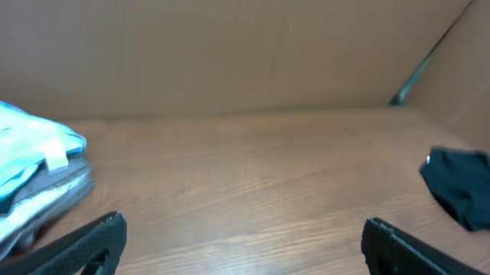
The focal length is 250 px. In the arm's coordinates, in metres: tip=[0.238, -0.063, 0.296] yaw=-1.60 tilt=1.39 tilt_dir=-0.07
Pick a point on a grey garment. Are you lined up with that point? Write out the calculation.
Grey garment: pixel (43, 203)
Going straight down, the gripper lands: below the picture
Error right in the picture ≈ -0.243 m
Error up in the picture ≈ 0.167 m
Picture right, in the arm's axes = (cos(yaw), sin(yaw)) = (cos(-1.60), sin(-1.60)) = (-0.029, -1.000)
Picture up, in the arm's axes = (-sin(yaw), cos(yaw)) = (1.000, -0.029)
Move = error right * picture right + error up * picture up = -0.243 * (-0.029, -1.000) + 0.167 * (1.000, -0.029) = (0.174, 0.238) m
New position = tip + move = (0.238, -0.063) + (0.174, 0.238) = (0.412, 0.175) m
Length of the move = sqrt(0.174^2 + 0.238^2) = 0.295 m
Lined up (within 0.02 m)? 0.295 >= 0.02, so no
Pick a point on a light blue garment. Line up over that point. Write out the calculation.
Light blue garment: pixel (27, 131)
Going straight down, the gripper lands: below the picture
Error right in the picture ≈ -0.297 m
Error up in the picture ≈ 0.247 m
Picture right, in the arm's axes = (cos(yaw), sin(yaw)) = (cos(-1.60), sin(-1.60)) = (-0.029, -1.000)
Picture up, in the arm's axes = (-sin(yaw), cos(yaw)) = (1.000, -0.029)
Move = error right * picture right + error up * picture up = -0.297 * (-0.029, -1.000) + 0.247 * (1.000, -0.029) = (0.256, 0.290) m
New position = tip + move = (0.238, -0.063) + (0.256, 0.290) = (0.494, 0.227) m
Length of the move = sqrt(0.256^2 + 0.290^2) = 0.387 m
Lined up before the move (within 0.02 m)? 0.387 >= 0.02, so no
